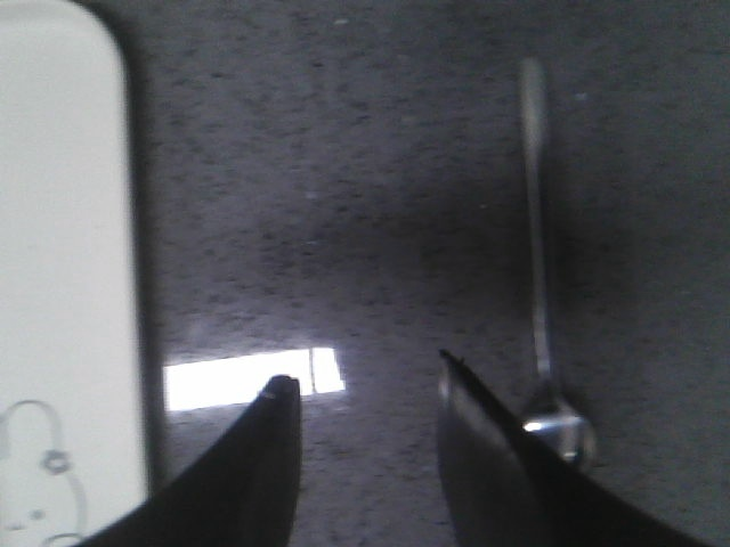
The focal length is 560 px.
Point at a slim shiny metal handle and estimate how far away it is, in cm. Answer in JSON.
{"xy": [533, 74], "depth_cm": 22.9}
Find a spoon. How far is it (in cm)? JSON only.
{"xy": [553, 421], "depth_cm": 23.7}
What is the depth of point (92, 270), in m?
0.230
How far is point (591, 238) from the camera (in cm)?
23.3
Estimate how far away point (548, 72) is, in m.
0.230
